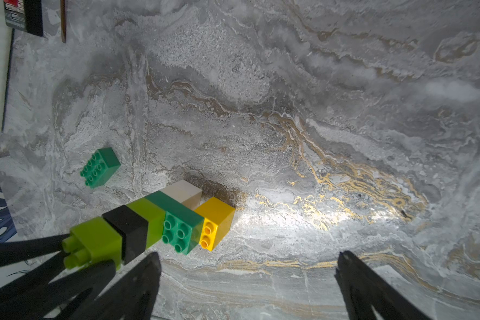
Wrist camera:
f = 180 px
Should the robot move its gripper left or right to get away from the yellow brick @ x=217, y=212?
Right

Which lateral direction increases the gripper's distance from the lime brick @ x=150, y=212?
Right

